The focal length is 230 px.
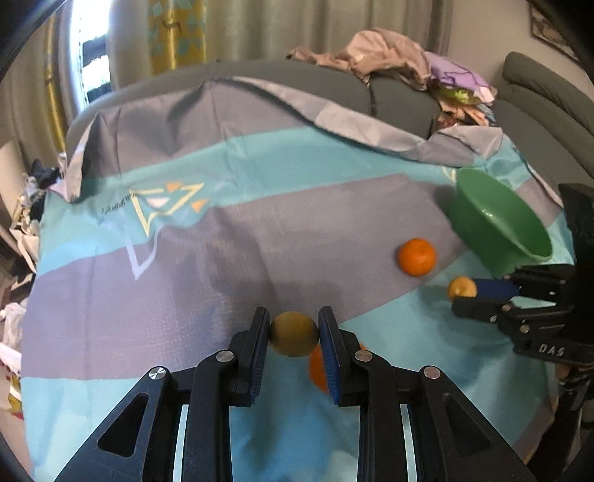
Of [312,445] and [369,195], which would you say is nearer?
[312,445]

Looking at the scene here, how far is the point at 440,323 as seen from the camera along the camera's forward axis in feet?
0.629

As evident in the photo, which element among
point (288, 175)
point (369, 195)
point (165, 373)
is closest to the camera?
point (165, 373)

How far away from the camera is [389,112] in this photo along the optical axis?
0.493m

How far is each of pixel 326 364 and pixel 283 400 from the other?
0.085m

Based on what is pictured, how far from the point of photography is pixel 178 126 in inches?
13.94

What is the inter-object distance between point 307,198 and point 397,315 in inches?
6.68

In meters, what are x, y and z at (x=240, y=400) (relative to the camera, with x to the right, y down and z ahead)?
(-0.019, 0.050, 0.065)

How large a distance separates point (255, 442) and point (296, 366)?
0.233 feet

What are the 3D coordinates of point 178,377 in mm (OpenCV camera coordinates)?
(-43, 46, 67)

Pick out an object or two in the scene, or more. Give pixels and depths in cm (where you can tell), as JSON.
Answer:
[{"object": "yellow-green fruit", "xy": [293, 333], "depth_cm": 11.0}, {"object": "striped cloth", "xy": [259, 230], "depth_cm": 24.9}, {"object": "printed triangle emblem", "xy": [163, 204], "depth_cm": 29.2}, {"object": "orange", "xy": [319, 369]}, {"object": "grey sofa", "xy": [401, 104], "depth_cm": 48.5}]

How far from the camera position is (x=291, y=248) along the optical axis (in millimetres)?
245

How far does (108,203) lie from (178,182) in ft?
0.459

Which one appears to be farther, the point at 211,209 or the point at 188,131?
the point at 188,131

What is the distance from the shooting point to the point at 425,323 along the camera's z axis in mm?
193

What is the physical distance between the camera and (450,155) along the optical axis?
1.486 feet

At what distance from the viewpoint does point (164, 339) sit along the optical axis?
0.170 m

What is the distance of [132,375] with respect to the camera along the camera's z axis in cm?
14.1
